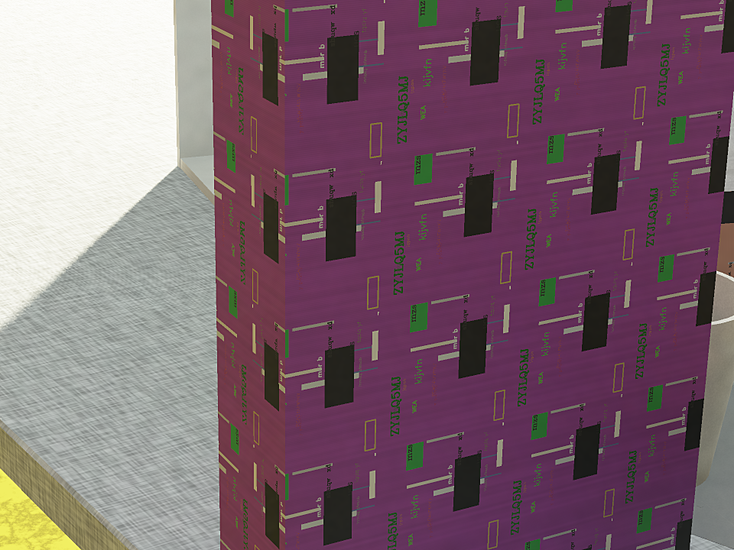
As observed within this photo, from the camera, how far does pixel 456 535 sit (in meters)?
0.67

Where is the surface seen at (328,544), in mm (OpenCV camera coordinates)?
(-15, 102, 641)

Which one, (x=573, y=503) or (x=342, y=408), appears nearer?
(x=342, y=408)

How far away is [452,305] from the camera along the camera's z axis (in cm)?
63.2

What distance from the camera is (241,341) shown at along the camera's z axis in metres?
0.64

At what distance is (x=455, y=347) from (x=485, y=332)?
0.044 ft

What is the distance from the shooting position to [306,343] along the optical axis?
1.988 feet

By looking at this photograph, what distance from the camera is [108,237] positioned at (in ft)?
3.71

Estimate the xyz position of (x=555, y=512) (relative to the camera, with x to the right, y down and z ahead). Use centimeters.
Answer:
(7.7, 9.7, 69.3)

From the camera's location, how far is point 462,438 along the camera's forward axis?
2.152 feet

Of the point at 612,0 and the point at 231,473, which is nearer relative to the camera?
the point at 612,0

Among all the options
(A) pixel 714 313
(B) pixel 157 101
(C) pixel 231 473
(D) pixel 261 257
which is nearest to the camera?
(D) pixel 261 257

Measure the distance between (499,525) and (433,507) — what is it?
35 millimetres

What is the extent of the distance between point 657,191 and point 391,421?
0.455ft

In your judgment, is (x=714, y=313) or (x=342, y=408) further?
(x=714, y=313)

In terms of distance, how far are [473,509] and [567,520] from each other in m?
0.05

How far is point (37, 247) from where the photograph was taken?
43.67 inches

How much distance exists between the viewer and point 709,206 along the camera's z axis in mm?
679

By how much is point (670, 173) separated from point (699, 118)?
2.4 cm

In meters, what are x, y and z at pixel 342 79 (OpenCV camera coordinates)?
(-0.008, -0.067, 0.578)

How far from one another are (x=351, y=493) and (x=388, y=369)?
5.0cm

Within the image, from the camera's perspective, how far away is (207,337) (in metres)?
0.98

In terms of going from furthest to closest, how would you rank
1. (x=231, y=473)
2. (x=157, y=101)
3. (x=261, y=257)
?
(x=157, y=101)
(x=231, y=473)
(x=261, y=257)
